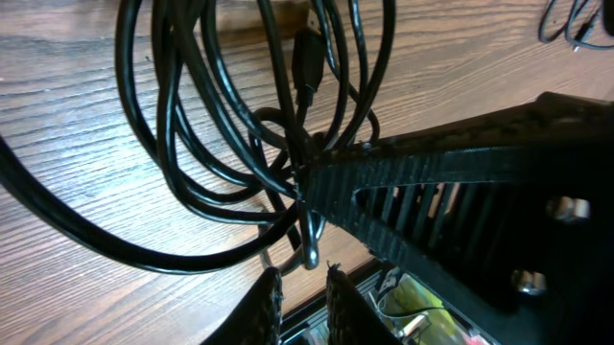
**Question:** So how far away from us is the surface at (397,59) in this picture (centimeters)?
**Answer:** Around 21.3 cm.

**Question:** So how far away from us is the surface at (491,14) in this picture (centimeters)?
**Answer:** Around 24.2 cm.

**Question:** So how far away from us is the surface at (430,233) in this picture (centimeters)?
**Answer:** Around 8.9 cm.

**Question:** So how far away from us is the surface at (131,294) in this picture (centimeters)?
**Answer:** Around 21.0 cm.

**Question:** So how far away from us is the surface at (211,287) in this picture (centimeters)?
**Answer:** Around 26.0 cm.

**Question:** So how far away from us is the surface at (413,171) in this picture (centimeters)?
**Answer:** Around 8.3 cm.

